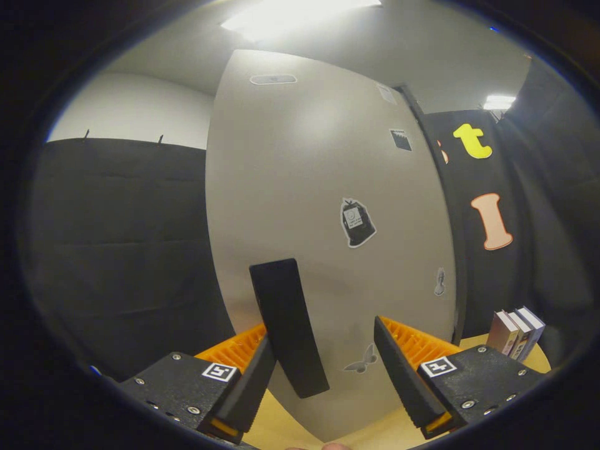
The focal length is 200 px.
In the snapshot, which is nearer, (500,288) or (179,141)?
(500,288)

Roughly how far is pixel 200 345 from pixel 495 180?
5.510 ft

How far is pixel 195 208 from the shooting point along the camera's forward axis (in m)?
1.093

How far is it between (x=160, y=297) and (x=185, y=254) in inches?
11.82

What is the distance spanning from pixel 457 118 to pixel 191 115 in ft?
6.619

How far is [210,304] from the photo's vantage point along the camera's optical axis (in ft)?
3.097

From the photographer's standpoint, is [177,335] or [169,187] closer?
[177,335]

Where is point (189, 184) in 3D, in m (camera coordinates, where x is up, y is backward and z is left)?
(0.287, -1.100, 0.683)

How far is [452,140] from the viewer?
721 mm

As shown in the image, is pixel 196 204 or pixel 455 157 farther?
pixel 196 204

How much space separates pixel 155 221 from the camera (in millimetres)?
869

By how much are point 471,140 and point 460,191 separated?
0.334 metres

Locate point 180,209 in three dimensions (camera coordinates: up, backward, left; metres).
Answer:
(0.107, -1.011, 0.677)

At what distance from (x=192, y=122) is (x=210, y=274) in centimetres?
148.0

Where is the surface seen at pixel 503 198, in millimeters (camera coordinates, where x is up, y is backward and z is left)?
(149, -543, -857)

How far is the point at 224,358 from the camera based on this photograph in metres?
0.083

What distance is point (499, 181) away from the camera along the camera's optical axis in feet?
1.826

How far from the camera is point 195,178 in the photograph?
45.22 inches

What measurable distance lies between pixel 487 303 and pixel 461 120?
1057 mm

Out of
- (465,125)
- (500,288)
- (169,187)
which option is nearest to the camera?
(500,288)

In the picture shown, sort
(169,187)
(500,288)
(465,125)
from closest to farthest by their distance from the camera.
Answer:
(500,288)
(465,125)
(169,187)

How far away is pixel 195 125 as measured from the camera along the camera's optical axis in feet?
4.743

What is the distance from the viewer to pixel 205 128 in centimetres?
153.1
